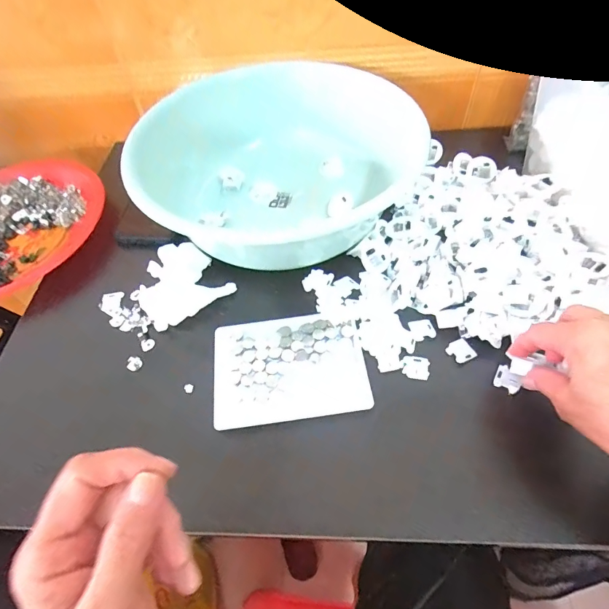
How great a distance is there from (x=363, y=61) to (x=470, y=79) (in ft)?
0.47

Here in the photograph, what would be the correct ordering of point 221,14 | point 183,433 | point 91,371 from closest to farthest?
point 183,433 → point 91,371 → point 221,14

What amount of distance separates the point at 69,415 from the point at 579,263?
1.594 ft

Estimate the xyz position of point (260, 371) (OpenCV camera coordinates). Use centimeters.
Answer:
(-3.8, 5.8, 35.1)

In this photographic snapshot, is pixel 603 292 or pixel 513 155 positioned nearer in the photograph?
pixel 603 292

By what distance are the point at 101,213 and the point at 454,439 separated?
447mm

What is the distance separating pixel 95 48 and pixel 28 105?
179 millimetres

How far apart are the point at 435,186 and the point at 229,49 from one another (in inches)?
13.10

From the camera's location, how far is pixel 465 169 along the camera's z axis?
487mm

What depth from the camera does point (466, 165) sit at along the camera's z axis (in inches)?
19.16

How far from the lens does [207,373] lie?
1.172ft

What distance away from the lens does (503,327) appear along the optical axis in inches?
13.68

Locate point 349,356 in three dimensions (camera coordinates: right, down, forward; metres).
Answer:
(0.040, 0.046, 0.358)

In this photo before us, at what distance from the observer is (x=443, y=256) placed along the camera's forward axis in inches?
15.83

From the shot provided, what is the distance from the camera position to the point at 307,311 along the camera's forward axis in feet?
1.29

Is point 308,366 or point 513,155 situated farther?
point 513,155

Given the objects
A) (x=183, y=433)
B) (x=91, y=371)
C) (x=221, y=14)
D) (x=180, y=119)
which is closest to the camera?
(x=183, y=433)

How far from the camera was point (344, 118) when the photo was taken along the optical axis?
1.583 ft

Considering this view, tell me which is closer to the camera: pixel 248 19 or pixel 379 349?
pixel 379 349

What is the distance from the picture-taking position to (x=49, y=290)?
1.414ft

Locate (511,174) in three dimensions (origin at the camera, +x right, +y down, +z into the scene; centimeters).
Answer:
(22.6, -14.2, 44.1)

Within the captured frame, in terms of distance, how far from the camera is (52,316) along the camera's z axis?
0.42 meters

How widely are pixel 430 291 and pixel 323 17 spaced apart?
33.6 cm
